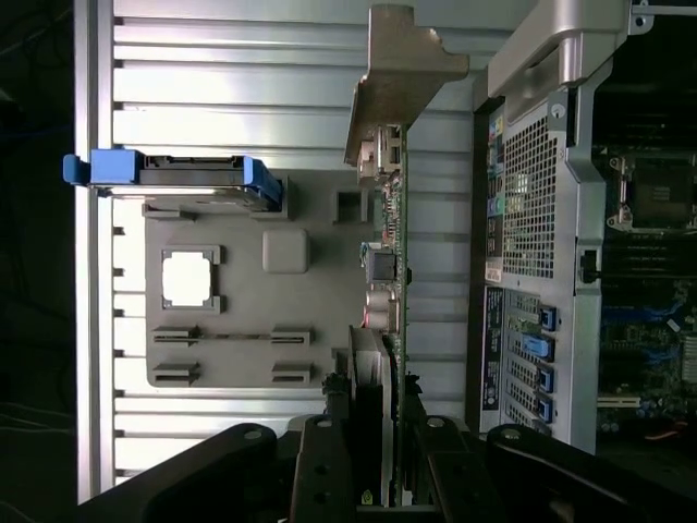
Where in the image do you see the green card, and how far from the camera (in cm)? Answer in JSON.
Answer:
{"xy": [391, 272], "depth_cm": 14.6}

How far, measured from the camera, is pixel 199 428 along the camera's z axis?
423mm

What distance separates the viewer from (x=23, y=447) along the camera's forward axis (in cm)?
128.4

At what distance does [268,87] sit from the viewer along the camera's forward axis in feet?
1.345

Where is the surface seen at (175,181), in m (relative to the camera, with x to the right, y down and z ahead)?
(-0.104, -0.052, 0.260)

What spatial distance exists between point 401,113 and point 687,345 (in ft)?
1.417

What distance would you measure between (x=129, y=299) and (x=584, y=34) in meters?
0.426

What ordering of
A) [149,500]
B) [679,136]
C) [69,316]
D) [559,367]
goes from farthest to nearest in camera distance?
[69,316] > [679,136] > [559,367] > [149,500]

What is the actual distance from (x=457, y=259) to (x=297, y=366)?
0.185 meters

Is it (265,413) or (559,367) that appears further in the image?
(265,413)

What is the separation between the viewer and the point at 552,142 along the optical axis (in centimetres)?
28.1

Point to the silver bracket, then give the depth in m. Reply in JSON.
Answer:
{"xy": [398, 75], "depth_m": 0.108}

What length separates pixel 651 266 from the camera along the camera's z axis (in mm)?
404

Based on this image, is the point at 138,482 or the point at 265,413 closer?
the point at 138,482

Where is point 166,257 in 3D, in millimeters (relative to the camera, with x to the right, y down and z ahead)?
(-167, -9, 394)

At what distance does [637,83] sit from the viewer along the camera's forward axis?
0.381 metres

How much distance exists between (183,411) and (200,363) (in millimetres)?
56

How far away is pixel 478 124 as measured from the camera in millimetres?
398

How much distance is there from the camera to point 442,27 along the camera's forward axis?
0.408 m
